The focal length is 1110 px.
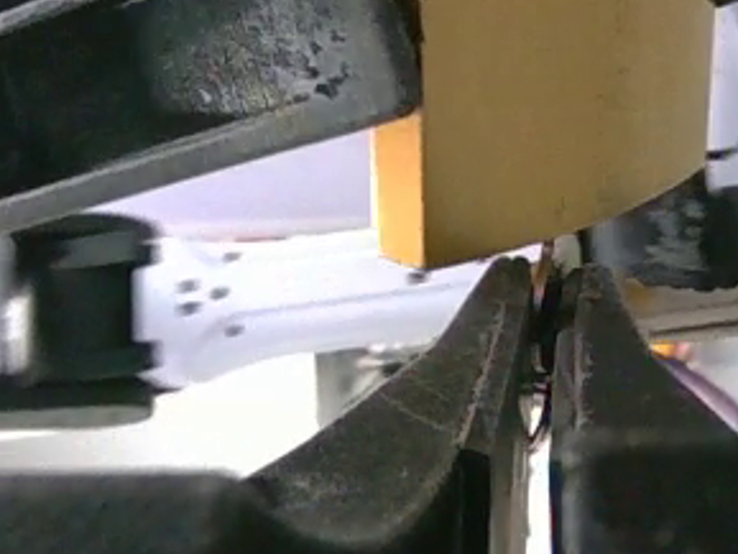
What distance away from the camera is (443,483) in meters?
0.073

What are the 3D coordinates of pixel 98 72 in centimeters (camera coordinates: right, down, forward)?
(-3.3, -2.6, 14.8)

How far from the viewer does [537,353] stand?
117 mm

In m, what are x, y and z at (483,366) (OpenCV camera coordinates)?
(0.011, 0.008, 0.103)

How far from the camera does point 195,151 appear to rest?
13.3cm

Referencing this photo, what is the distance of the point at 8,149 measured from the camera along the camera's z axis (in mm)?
159

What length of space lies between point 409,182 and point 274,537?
0.079 meters

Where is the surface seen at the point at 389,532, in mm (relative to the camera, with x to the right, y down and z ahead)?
(1, 10, 45)

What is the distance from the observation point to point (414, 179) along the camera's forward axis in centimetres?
11.5

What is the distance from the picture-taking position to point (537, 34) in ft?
0.388

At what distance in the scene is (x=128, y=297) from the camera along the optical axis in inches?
20.39

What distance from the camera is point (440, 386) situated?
0.099 metres

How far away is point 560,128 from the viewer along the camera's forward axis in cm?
12.4
